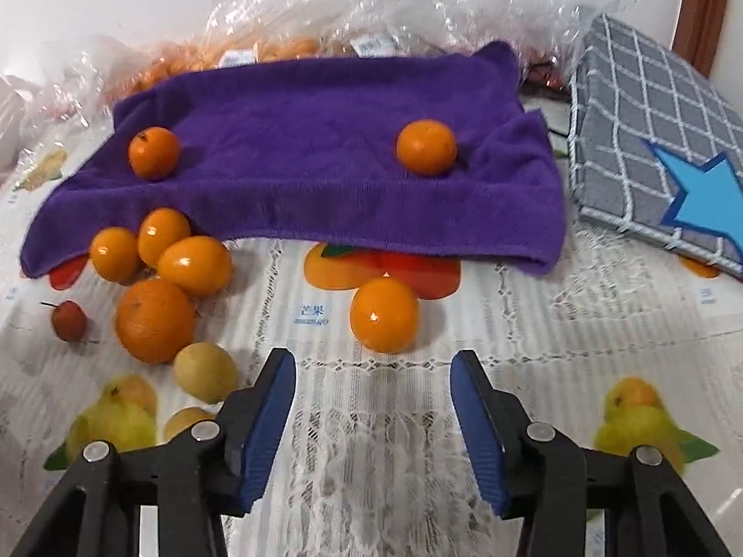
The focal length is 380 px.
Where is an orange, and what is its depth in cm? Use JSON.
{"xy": [383, 316], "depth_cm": 15.7}
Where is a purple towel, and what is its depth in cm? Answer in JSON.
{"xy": [287, 146], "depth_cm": 27.8}
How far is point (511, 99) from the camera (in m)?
0.269
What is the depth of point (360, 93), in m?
0.337
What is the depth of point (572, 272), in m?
0.195
